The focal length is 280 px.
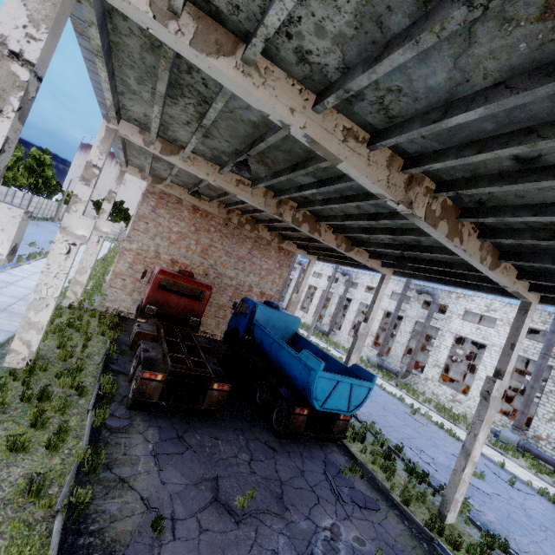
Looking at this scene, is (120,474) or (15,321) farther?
(15,321)

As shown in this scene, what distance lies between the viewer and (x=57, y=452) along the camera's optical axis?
598 cm

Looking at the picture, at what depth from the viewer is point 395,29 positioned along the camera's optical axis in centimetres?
306

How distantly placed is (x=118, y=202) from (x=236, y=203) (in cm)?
6631

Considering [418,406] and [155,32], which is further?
[418,406]

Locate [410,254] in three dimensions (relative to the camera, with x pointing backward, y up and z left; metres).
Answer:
(-11.23, 0.93, -5.39)

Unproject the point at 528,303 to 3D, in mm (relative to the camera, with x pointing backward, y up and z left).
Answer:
(-9070, -836, -8206)

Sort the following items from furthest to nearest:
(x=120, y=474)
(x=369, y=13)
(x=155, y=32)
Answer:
(x=120, y=474) → (x=155, y=32) → (x=369, y=13)

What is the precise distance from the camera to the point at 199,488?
643 centimetres

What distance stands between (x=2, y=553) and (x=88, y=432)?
2.81m

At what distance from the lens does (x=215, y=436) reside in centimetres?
856

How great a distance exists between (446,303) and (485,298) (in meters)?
3.60

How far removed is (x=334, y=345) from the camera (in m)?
35.7

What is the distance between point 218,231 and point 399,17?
621 inches

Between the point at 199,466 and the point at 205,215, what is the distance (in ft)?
44.9

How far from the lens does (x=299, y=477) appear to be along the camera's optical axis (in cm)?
829

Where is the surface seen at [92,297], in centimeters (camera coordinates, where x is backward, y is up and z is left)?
(-1730, -127, 1154)

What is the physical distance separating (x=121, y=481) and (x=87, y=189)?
7690mm

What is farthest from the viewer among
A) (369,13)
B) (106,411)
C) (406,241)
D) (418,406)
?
(418,406)

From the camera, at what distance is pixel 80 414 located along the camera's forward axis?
24.0 ft

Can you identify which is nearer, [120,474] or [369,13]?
[369,13]

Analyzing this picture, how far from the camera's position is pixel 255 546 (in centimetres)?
566

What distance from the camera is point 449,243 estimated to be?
6.77m
